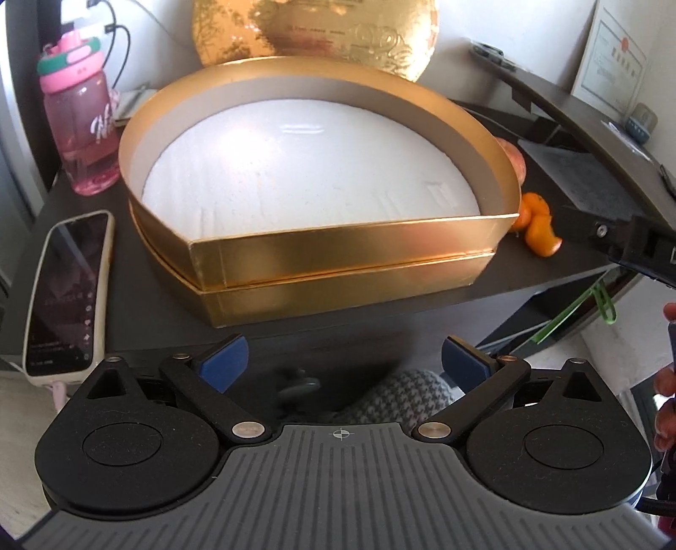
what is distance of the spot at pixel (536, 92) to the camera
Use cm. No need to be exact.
38 centimetres
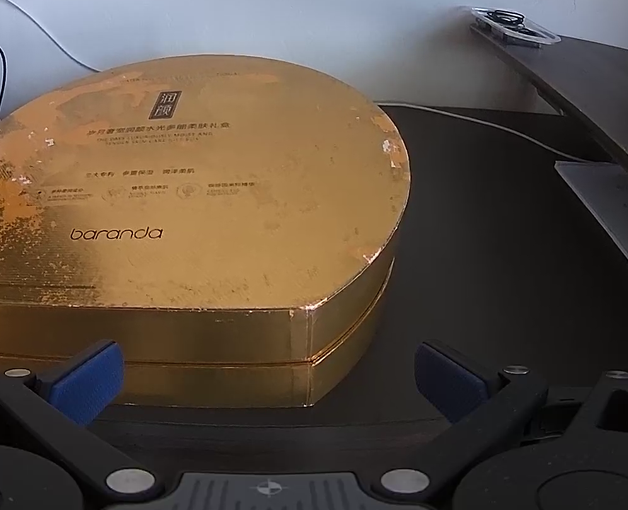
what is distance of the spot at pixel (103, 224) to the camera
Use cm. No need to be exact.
25 centimetres
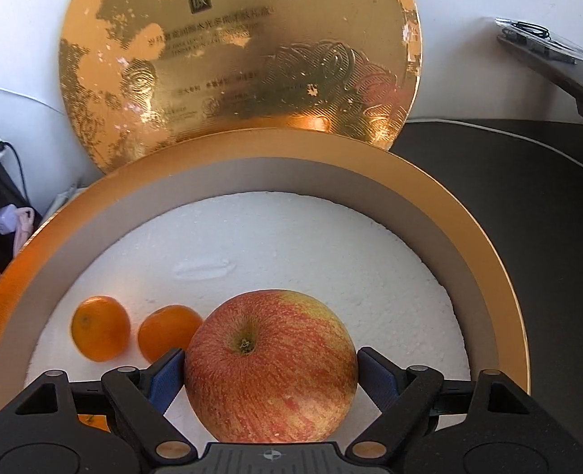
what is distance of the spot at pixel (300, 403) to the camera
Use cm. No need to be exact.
9 centimetres
